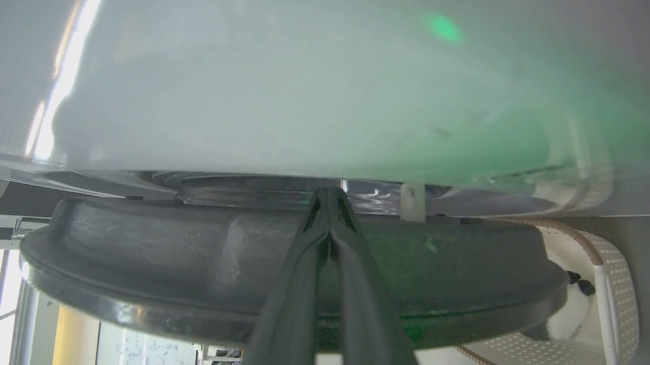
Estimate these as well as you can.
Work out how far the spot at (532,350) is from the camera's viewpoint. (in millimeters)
387 mm.
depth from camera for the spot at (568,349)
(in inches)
14.0 in.
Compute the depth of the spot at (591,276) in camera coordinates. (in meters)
0.349 m.
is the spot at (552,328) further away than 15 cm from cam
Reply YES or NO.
YES.
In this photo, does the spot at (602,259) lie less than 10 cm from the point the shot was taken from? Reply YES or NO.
NO.
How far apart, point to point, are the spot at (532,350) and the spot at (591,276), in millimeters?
152 mm.
